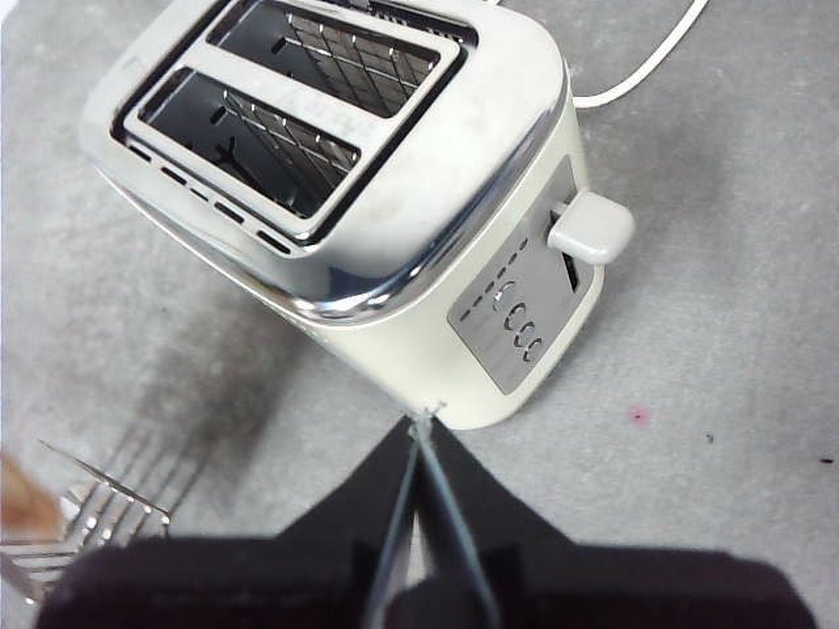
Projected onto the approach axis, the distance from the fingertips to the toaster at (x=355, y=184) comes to 11.4 centimetres.
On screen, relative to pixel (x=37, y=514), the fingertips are higher.
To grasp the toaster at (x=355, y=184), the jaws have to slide left.
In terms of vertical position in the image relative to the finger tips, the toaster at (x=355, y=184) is further up.
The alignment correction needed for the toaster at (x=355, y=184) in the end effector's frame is 2.8 centimetres to the left and 3.7 centimetres up.
